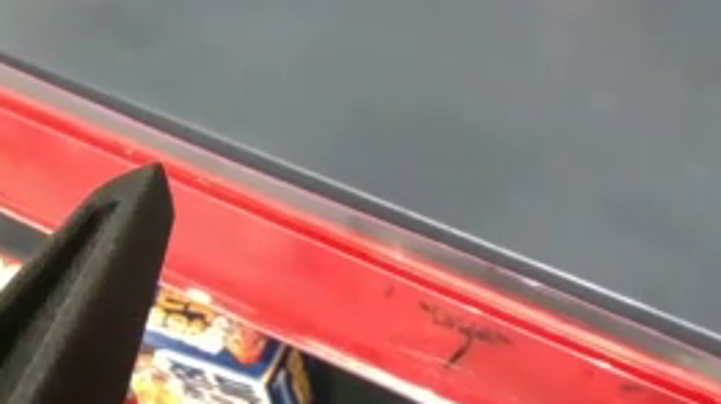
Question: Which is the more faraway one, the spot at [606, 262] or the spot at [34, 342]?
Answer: The spot at [606, 262].

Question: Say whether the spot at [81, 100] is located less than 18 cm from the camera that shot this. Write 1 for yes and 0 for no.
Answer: 0

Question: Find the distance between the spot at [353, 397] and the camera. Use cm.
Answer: 61.1 cm.

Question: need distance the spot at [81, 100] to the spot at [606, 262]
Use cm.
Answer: 16.6 cm.

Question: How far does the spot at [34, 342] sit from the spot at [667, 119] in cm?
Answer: 22.1 cm.

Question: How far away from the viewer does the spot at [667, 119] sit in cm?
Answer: 27.0 cm.

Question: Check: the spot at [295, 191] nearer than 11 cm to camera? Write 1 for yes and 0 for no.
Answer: 0

